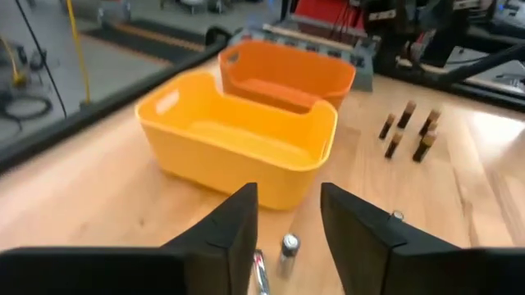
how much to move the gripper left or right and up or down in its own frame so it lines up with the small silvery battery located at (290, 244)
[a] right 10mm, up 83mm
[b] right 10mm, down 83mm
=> b
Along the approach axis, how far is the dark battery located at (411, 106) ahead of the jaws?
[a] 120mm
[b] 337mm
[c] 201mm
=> b
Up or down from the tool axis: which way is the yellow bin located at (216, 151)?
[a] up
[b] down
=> b
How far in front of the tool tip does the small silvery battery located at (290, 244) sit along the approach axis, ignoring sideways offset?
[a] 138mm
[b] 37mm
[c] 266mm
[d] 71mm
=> d
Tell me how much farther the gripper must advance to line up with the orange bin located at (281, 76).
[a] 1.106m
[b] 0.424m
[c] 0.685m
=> b
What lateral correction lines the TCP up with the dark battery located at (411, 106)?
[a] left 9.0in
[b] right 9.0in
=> b
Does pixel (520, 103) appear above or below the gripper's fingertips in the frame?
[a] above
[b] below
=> a
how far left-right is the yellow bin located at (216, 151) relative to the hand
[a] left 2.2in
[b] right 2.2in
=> a
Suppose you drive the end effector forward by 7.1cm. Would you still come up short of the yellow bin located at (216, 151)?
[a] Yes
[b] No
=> a
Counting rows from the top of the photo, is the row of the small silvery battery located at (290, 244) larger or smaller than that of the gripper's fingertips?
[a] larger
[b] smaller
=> a
